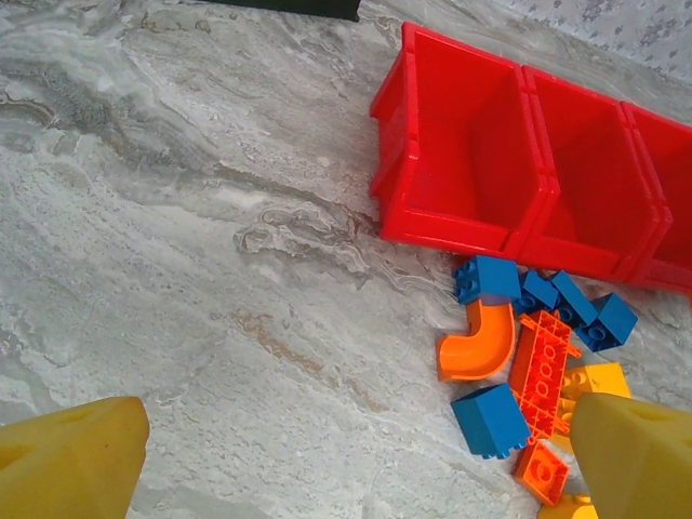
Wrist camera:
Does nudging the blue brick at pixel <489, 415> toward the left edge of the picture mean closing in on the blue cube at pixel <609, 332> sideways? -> no
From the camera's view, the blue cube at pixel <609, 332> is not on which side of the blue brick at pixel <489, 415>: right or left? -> left
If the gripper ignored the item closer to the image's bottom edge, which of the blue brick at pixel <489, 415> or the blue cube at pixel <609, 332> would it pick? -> the blue cube
